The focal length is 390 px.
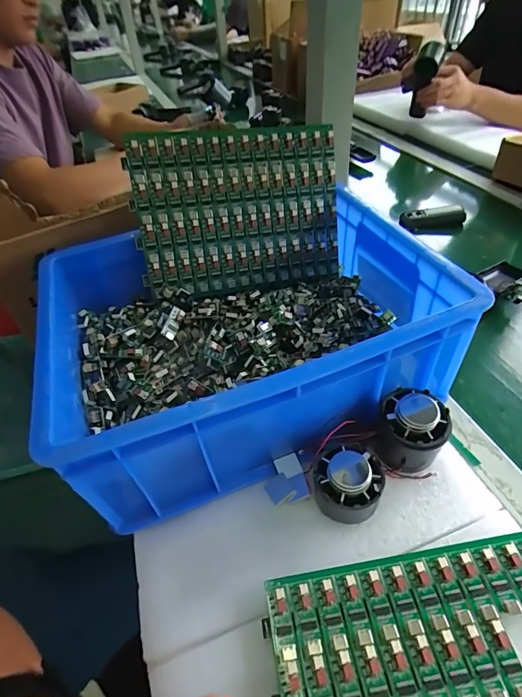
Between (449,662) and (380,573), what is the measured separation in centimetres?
5.6

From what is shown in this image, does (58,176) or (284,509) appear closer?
(284,509)

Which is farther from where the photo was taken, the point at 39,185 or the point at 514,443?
the point at 39,185

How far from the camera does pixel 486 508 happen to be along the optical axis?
0.30 m

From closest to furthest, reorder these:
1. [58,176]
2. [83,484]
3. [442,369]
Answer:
[83,484] < [442,369] < [58,176]

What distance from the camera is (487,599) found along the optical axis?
25.1 centimetres

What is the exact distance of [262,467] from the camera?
1.121 ft

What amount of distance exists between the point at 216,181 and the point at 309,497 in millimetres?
322

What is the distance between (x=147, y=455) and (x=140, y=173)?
280mm

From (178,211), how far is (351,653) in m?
0.40

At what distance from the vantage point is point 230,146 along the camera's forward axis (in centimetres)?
40.4

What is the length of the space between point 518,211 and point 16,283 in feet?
2.78

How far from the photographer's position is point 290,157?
16.65 inches

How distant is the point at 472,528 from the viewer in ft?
0.95

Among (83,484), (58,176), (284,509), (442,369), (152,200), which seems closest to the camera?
(83,484)

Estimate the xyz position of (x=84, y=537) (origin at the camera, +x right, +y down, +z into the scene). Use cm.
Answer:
(-44.5, 47.6, 98.7)

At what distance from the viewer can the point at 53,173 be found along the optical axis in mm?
786

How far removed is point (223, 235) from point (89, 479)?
0.915ft

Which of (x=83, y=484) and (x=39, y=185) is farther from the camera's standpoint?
(x=39, y=185)

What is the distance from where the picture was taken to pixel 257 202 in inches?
16.87

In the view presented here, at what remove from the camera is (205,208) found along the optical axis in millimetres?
415

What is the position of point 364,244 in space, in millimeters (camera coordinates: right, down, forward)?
(115, -115, 433)

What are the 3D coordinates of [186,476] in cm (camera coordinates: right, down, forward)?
(-5.7, 9.9, 30.4)
